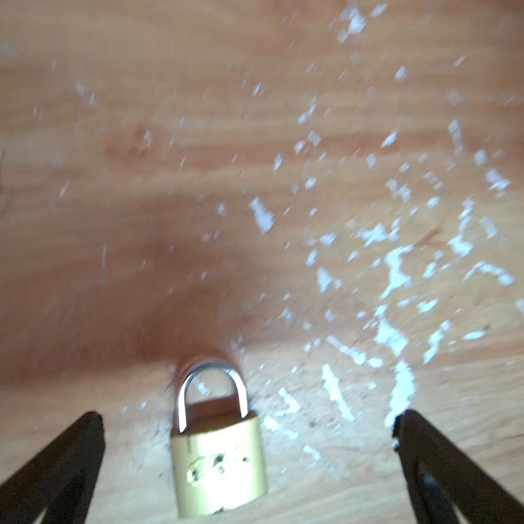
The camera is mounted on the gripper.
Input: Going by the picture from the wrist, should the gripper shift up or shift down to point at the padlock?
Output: Camera frame says down.
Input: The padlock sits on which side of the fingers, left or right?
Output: Left, that's it.
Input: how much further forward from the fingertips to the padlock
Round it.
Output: Around 4cm to go.
